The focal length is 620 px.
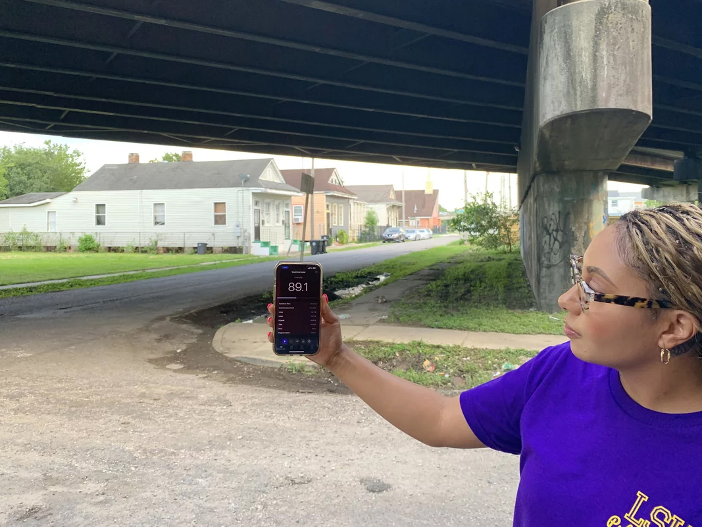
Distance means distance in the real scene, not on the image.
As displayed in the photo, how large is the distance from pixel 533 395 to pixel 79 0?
9.60 meters

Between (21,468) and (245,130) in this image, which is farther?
(245,130)

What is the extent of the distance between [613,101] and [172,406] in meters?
6.33

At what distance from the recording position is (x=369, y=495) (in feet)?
13.7

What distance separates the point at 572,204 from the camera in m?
11.2

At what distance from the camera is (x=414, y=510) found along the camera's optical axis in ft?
12.9

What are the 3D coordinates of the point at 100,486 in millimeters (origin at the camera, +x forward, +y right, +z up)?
(4297, -1727, -1535)

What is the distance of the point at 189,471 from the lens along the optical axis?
455 cm

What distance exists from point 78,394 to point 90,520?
10.7 feet

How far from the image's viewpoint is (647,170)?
28.6 metres

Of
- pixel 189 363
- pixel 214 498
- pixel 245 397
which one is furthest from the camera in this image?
pixel 189 363

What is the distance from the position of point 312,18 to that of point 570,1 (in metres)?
4.29

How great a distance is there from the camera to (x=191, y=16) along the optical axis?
9791mm

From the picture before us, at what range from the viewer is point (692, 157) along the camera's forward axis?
80.6 feet

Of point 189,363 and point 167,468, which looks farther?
point 189,363

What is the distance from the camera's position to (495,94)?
1410cm

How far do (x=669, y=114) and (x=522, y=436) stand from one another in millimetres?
17858

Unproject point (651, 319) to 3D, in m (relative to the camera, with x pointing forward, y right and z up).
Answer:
(1.41, 0.68, -0.13)

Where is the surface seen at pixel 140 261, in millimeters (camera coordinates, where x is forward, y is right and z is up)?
(30838, -10415, 113)

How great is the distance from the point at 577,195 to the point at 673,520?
1062 cm

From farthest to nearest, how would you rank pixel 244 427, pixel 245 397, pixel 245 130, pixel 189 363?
pixel 245 130, pixel 189 363, pixel 245 397, pixel 244 427

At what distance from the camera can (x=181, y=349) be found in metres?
9.31

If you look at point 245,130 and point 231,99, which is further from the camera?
point 245,130
